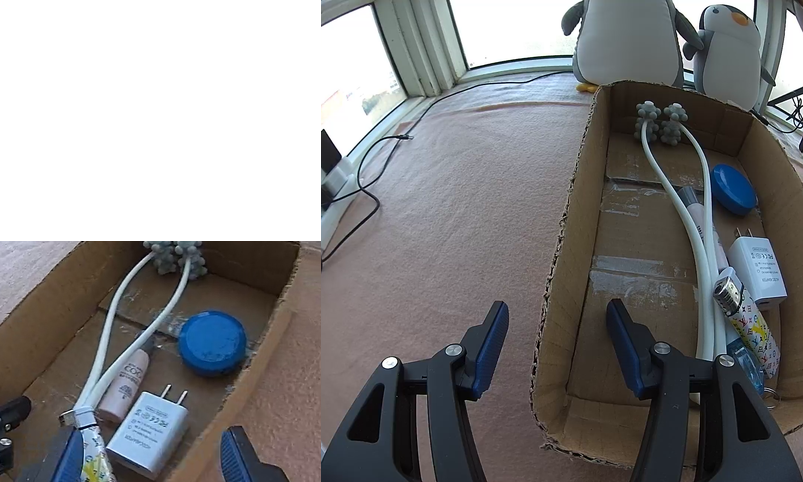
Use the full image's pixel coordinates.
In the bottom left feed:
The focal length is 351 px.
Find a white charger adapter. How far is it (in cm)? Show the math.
Position in the image: (149, 432)
Endpoints: (127, 468), (170, 402)
Apparent size = sqrt((170 - 127)**2 + (468 - 402)**2) = 79 px
Real size ~ 4.9 cm
Depth = focal length * real size / apparent size = 351 * 4.9 / 79 = 21.8 cm
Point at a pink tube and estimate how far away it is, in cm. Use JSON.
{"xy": [130, 380], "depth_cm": 24.5}
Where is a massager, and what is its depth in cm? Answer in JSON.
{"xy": [189, 245], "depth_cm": 27.1}
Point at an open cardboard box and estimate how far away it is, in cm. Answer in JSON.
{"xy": [234, 257], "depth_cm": 28.2}
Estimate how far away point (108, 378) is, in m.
0.239
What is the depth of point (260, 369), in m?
0.229
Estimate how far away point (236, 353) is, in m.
0.237
